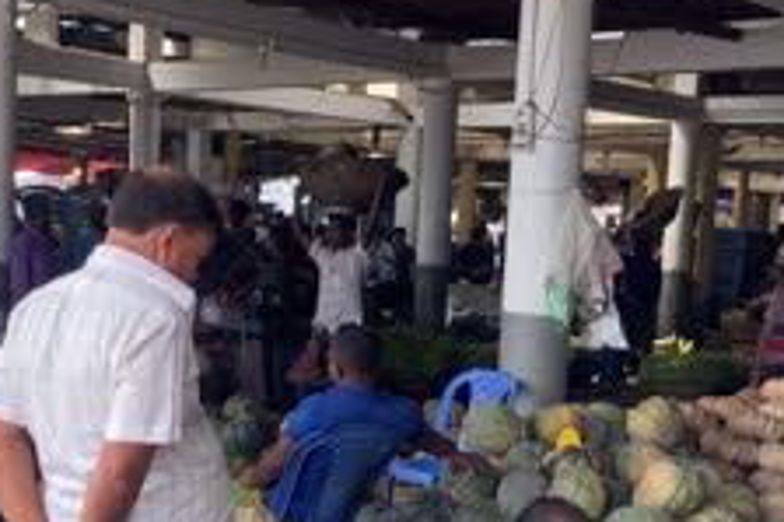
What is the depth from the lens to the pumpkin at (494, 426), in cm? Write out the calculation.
Opposite edges: (459, 429), (523, 429)
True span parallel to the image plane ≈ 29.5 cm
Apparent span = 523 − 459 = 64 px
Focal length ≈ 1420 px
Depth = focal length × true span / apparent span = 1420 × 29.5 / 64 = 654.5 cm
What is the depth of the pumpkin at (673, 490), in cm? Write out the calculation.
Opposite edges: (632, 487), (706, 486)
True span parallel to the image plane ≈ 29.3 cm
Apparent span = √((706 − 632)² + (487 − 486)²) = 74 px
Depth = focal length × true span / apparent span = 1420 × 29.3 / 74 = 562.2 cm
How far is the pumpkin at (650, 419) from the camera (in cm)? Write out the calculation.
Opposite edges: (625, 422), (683, 422)
True span parallel to the image plane ≈ 27.4 cm
Apparent span = 683 − 625 = 58 px
Depth = focal length × true span / apparent span = 1420 × 27.4 / 58 = 670.8 cm
